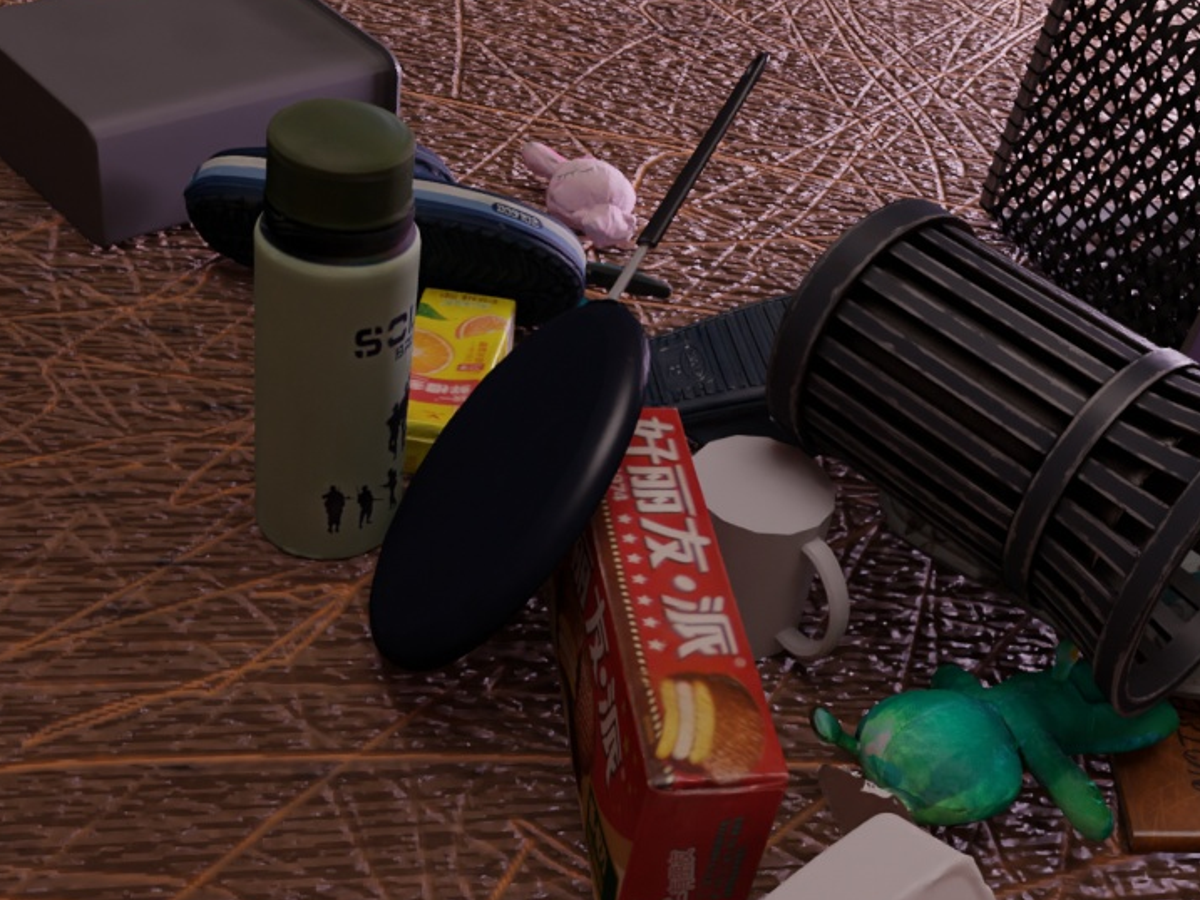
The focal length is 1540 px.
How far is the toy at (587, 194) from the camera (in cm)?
109.4
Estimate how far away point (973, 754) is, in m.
0.690
